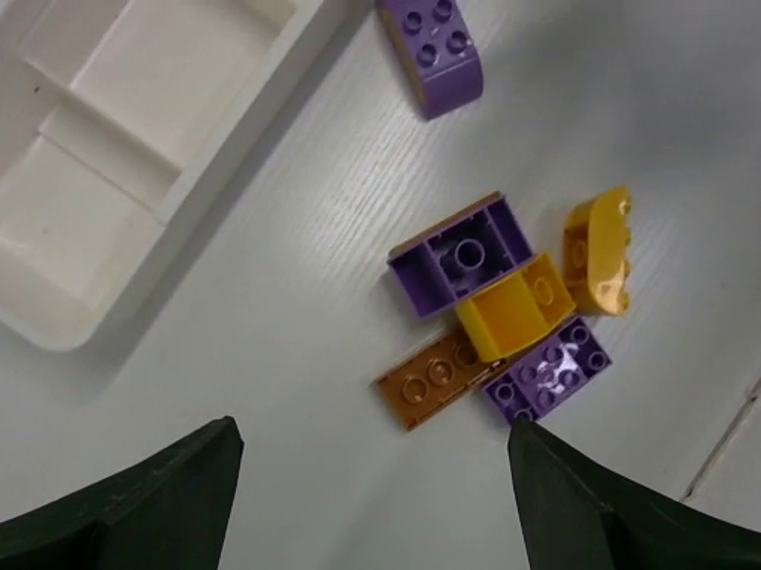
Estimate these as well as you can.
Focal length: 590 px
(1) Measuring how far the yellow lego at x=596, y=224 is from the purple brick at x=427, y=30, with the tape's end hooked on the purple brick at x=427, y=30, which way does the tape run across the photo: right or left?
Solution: Right
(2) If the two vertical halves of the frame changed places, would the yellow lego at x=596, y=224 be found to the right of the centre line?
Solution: No
